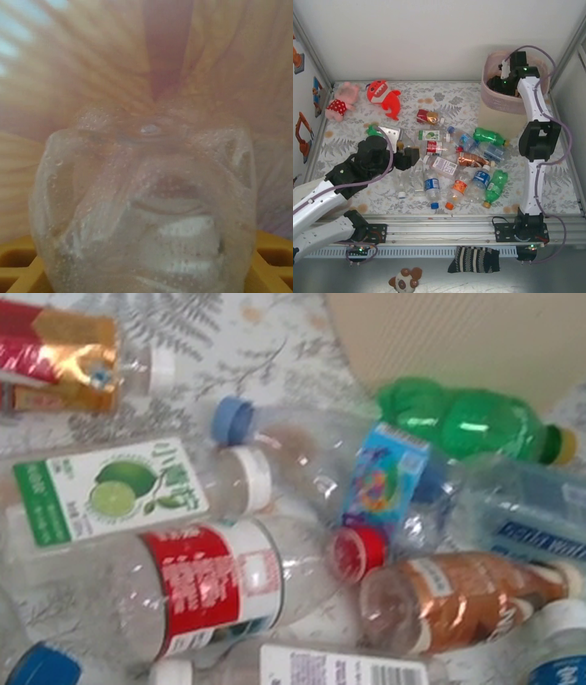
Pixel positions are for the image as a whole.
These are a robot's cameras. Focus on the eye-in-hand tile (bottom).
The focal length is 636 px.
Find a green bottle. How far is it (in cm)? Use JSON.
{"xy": [462, 419], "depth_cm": 44.3}
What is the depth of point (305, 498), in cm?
42.8
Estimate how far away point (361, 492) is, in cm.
37.9
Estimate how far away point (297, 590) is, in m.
0.342
